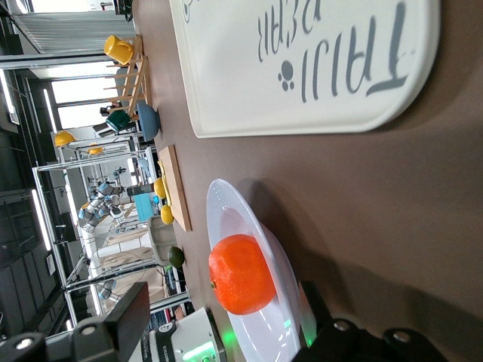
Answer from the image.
Q1. To withdraw sideways from the orange near (242, 283), should the gripper move to the left or to the right?
A1. left

Q2. so is the plate near (267, 332) within 10 inches of the fingertips in a straight line or what? Write 1 for yes and 0 for no.
A2. 1

